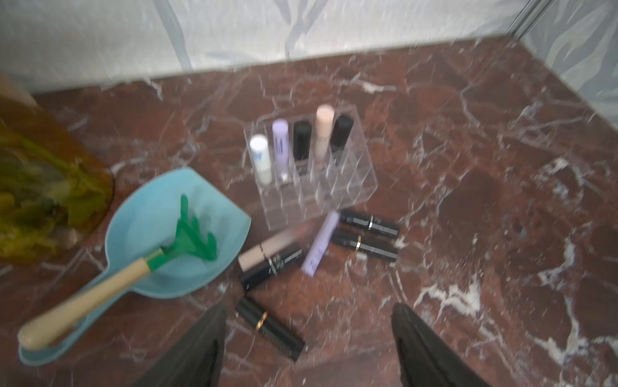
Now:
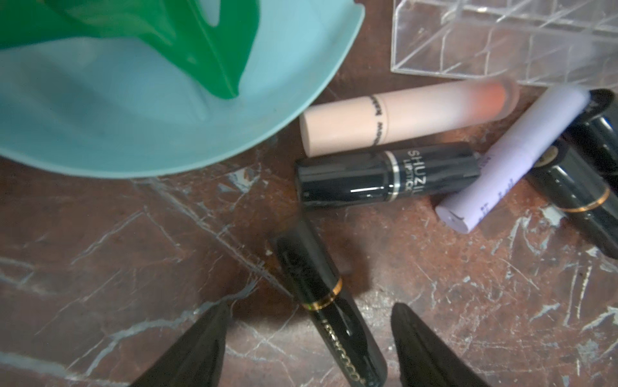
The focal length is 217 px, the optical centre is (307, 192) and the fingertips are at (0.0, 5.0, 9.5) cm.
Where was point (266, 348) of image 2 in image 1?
[244, 366]
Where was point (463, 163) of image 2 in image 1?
[295, 252]
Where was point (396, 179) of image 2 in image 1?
[272, 267]
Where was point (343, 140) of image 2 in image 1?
[252, 261]
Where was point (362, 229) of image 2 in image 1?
[275, 291]
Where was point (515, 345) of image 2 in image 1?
[377, 327]
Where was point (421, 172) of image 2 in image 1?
[280, 261]
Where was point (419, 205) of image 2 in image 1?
[296, 273]
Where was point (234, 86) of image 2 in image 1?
[215, 255]
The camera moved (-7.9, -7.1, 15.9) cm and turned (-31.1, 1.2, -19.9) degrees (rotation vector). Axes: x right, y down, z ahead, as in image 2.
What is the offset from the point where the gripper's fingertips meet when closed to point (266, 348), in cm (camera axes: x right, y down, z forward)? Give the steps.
In image 1: (244, 366)
Lens distortion: small
Corrected for the turn = (244, 366) rotated by (31.1, -1.2, 19.9) degrees = (225, 199)
Disparity in y = 199 - 348 = -149 px
Pixels from centre = 199 - 192 = 7 px
Depth = (focal length * move down - pixels from centre * move ahead) / disparity = (217 * (-7.1) - 7 * 15.9) / (-149) = (-1540.7 - 111.3) / (-149) = -1652 / (-149) = 11.1 cm
Right of the camera ~ -2.1 cm
Down from the camera ~ 7.5 cm
From the fingertips = (right, down, depth) - fingertips = (-2.1, 7.5, 11.1) - (0.0, 5.0, 9.5) = (-2.1, 2.5, 1.6) cm
Between the fingers? no
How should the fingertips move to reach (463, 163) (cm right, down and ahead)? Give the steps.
In image 1: (295, 252)
Lens distortion: small
Corrected for the turn = (295, 252) rotated by (31.1, -1.2, 19.9) degrees = (291, 125)
Disparity in x = 291 - 463 = -172 px
Pixels from centre = 291 - 307 = -16 px
Depth = (focal length * move right - pixels from centre * move ahead) / disparity = (217 * (-7.9) - (-16) * 15.9) / (-172) = (-1714.3 - (-254.4)) / (-172) = -1459.9 / (-172) = 8.5 cm
Right of the camera = (x - centre x) * depth / focal length = (463 - 307) * 8.5 / 217 = 6.1 cm
Down from the camera = (y - centre y) * depth / focal length = (163 - 192) * 8.5 / 217 = -1.1 cm
From the fingertips = (right, down, depth) - fingertips = (6.1, -1.1, 8.5) - (0.0, 5.0, 9.5) = (6.1, -6.1, -1.0) cm
Between the fingers? no
